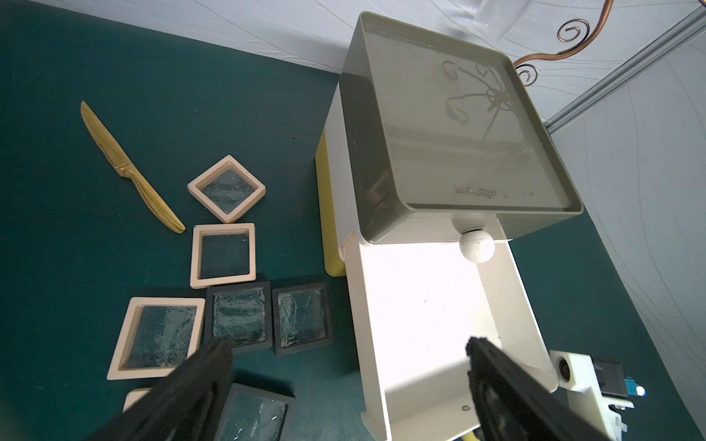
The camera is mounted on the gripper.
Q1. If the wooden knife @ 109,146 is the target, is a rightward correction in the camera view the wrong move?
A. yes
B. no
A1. A

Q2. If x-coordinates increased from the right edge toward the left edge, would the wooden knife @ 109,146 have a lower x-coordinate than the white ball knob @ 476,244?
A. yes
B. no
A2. B

